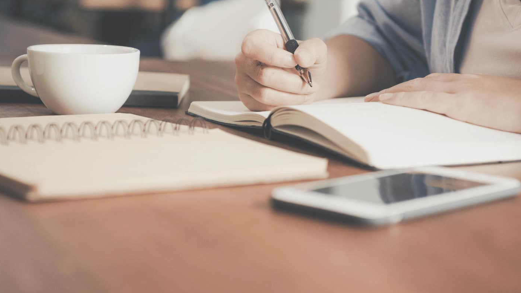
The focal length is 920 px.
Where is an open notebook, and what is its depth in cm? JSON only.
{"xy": [390, 134], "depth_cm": 67.3}
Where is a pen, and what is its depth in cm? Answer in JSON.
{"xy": [283, 28], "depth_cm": 84.6}
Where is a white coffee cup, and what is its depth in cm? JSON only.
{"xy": [78, 76], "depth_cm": 75.8}
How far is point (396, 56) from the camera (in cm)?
111.6
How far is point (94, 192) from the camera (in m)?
0.56
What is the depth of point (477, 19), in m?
1.03
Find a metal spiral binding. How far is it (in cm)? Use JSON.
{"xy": [78, 130], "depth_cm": 65.0}
